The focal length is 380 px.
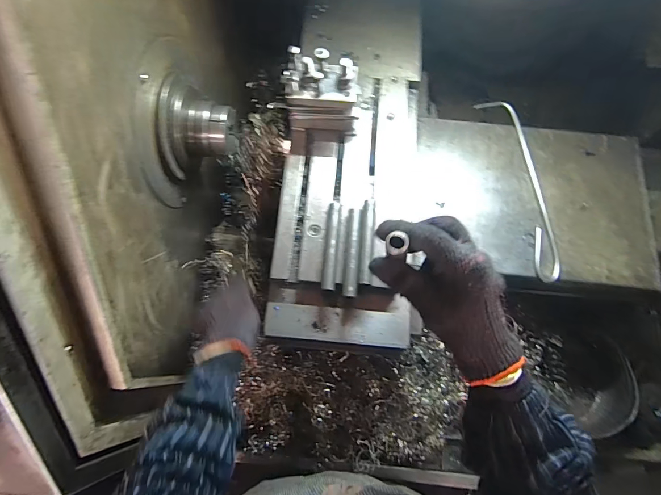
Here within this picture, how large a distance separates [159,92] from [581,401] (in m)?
0.93

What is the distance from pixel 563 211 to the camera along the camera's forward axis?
66.6cm

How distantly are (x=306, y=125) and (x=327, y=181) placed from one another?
94 millimetres

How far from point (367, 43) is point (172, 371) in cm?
63.5

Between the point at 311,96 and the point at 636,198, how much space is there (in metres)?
0.60

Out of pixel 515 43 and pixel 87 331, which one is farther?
pixel 515 43

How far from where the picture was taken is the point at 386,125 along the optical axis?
1.998 ft

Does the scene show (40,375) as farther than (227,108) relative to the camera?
No

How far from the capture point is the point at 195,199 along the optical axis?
623mm

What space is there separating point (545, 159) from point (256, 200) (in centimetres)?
52.6

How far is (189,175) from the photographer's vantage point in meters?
0.58

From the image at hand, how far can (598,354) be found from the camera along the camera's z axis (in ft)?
2.42

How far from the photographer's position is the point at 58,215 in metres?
0.31

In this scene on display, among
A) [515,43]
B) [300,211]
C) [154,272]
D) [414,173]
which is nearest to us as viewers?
[154,272]

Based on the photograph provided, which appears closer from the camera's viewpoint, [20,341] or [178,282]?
[20,341]

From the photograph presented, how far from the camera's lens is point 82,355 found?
378 mm

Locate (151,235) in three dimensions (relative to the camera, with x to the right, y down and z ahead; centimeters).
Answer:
(-23.5, -1.6, 49.7)

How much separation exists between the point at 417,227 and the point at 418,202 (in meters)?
0.34

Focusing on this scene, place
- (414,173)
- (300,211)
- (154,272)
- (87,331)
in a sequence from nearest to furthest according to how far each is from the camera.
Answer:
(87,331)
(154,272)
(300,211)
(414,173)

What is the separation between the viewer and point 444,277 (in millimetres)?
311

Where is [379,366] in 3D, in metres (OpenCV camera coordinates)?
(0.079, 0.195, 0.620)

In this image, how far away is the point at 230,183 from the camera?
2.549 feet

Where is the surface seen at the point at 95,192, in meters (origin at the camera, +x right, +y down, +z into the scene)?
(-0.237, -0.055, 0.381)
